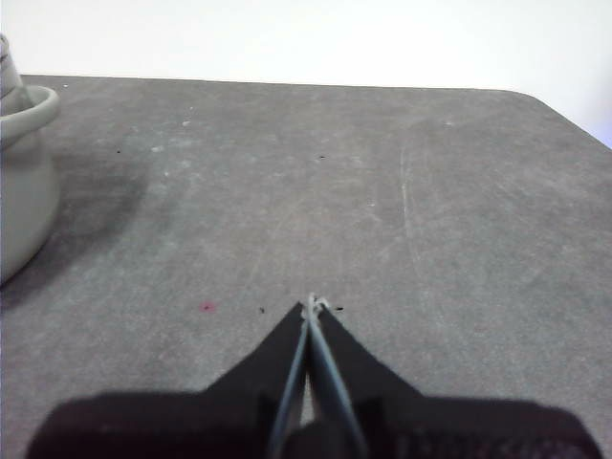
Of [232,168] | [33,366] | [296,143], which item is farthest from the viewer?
[296,143]

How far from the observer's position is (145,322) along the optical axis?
27.5 cm

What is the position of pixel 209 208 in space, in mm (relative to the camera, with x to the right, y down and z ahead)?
(-94, -17, 392)

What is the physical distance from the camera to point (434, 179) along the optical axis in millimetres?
463

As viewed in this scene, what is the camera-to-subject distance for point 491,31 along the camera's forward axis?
26.91 inches

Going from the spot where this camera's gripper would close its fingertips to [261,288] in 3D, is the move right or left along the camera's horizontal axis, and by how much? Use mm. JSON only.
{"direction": "left", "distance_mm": 37}

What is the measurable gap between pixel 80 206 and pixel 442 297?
0.32m

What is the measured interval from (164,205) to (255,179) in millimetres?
95

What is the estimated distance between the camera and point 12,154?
25.5 cm

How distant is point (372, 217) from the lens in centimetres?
39.5

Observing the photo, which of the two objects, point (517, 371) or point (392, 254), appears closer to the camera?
point (517, 371)

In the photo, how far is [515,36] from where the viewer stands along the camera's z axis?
27.13 inches

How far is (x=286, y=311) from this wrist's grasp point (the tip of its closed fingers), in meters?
0.16

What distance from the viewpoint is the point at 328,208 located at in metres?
0.40

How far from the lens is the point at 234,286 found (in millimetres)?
307

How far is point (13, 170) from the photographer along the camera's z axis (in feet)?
0.85

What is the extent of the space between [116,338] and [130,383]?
0.122 feet

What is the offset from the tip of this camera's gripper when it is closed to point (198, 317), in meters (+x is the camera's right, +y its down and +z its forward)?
(-0.075, 0.033, 0.147)

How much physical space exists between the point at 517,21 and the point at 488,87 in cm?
10.6

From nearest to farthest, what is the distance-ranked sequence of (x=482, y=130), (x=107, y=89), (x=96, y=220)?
(x=96, y=220) → (x=482, y=130) → (x=107, y=89)

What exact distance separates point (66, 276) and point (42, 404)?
0.10 meters

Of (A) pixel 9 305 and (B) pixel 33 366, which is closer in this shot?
(B) pixel 33 366

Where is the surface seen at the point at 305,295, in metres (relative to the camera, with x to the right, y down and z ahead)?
(-0.006, 0.048, 0.303)

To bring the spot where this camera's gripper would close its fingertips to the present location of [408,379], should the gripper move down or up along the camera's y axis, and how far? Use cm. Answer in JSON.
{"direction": "down", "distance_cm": 6.2}

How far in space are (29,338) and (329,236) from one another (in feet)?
0.72

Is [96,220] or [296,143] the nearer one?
[96,220]

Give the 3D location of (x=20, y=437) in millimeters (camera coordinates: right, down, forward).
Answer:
(-143, 102, 209)
